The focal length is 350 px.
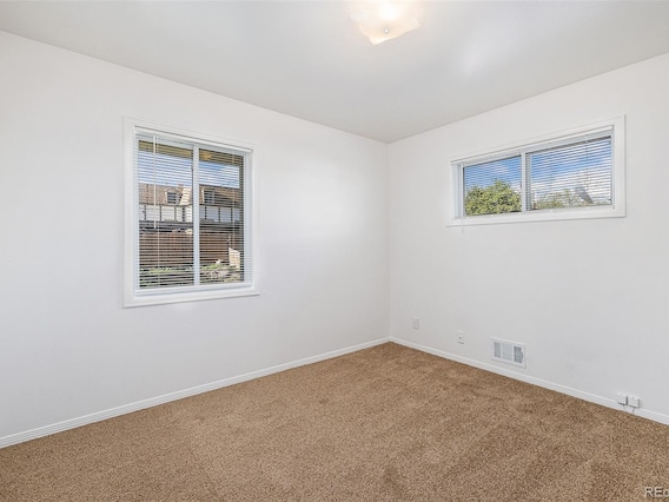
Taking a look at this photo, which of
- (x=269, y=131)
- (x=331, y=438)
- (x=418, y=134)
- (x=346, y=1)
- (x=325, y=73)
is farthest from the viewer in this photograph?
(x=418, y=134)

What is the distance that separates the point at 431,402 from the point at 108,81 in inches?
137

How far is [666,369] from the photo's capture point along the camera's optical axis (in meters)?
2.36

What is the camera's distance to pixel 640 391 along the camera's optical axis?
2464 mm

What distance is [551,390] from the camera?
2911mm

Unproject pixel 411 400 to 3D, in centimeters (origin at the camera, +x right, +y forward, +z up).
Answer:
(63, 281, -122)

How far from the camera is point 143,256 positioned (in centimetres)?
283

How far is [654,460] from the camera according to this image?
1.96 metres

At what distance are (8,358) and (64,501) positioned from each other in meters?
1.05

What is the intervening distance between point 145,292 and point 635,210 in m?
3.81

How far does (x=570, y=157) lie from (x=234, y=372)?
3.54m

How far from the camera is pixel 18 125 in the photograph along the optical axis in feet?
7.54

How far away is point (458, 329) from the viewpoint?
12.1ft

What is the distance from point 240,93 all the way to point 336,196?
145 cm

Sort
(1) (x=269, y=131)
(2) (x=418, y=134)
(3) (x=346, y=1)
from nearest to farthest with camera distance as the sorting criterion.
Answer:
(3) (x=346, y=1)
(1) (x=269, y=131)
(2) (x=418, y=134)

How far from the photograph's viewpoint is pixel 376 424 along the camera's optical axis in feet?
7.99

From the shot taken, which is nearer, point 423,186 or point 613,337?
point 613,337

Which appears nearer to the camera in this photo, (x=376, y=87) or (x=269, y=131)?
(x=376, y=87)

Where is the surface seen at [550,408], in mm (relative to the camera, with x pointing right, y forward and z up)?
(1654, 2600, -1201)

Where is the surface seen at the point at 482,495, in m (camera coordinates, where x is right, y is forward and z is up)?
(0.74, 1.71, -1.22)

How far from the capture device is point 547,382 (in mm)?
2969

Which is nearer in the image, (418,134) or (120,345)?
(120,345)

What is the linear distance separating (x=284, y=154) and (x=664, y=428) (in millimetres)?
3730
